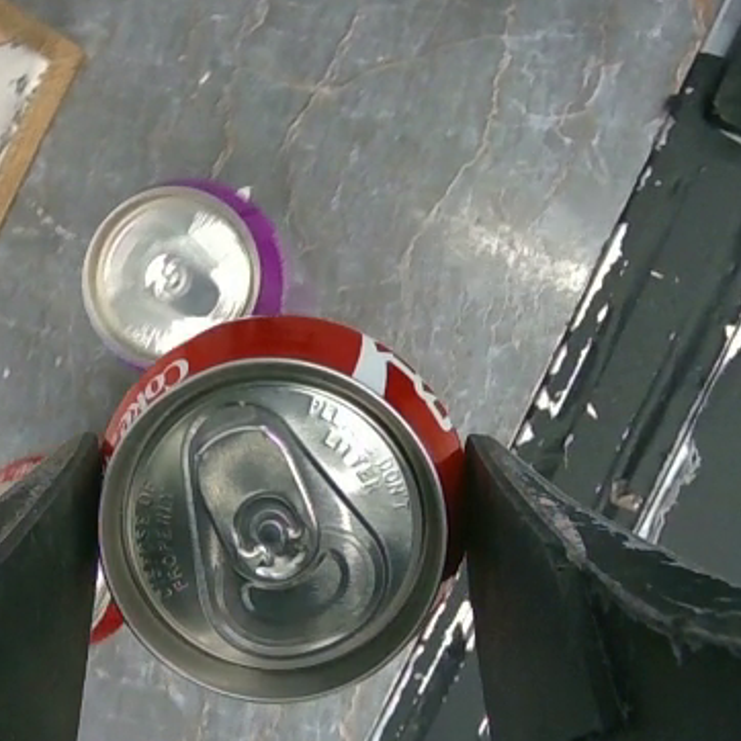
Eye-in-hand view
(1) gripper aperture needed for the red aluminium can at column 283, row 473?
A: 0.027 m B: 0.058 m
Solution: B
